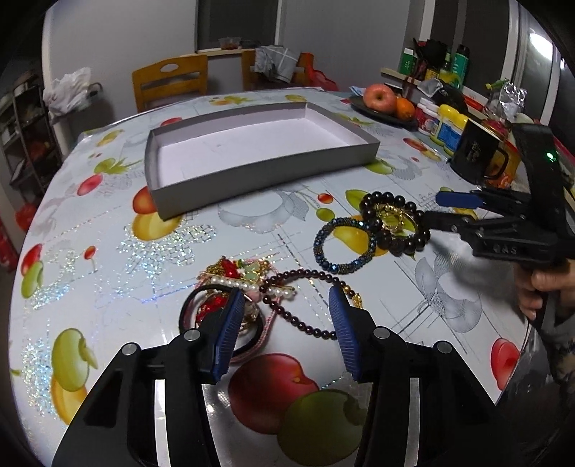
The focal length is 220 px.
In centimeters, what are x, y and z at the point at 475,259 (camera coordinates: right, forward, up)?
(22.0, 19.0, -2.6)

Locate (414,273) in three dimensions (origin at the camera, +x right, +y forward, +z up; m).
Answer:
(0.114, 0.174, -0.032)

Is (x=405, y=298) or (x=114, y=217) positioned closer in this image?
(x=405, y=298)

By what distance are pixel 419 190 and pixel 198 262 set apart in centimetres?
28.9

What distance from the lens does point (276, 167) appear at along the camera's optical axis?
0.699ft

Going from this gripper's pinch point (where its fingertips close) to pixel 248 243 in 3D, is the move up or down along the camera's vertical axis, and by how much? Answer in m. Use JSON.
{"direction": "up", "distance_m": 0.030}

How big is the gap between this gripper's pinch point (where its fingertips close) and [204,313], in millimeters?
54

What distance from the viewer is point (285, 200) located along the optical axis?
224 millimetres

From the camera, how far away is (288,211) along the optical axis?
0.699ft

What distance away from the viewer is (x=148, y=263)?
0.525 ft

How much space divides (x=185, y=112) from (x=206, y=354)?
1.734 ft

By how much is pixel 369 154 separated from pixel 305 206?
13.9 cm

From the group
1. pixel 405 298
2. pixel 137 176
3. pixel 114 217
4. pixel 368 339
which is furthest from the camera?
pixel 137 176

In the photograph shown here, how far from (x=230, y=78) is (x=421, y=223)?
1351 mm

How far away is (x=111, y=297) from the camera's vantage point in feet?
0.44

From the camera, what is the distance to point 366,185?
0.26 metres

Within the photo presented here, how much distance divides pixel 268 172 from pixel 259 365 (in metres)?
0.17

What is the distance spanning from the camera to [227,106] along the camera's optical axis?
1.459ft

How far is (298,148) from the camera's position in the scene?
0.982 ft

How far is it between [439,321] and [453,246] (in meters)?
0.10

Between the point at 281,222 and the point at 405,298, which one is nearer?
the point at 405,298

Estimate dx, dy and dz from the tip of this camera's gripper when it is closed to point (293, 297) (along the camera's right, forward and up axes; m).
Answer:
(0.004, 0.024, -0.008)

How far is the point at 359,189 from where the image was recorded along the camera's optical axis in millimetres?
251

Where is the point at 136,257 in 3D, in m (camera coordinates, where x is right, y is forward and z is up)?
(-0.134, 0.162, -0.017)

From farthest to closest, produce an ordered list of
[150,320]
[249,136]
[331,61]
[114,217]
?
[331,61] > [249,136] > [114,217] > [150,320]

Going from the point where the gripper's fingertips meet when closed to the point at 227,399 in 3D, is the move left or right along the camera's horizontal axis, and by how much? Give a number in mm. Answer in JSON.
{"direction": "left", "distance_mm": 36}

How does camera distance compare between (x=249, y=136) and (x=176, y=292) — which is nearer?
(x=176, y=292)
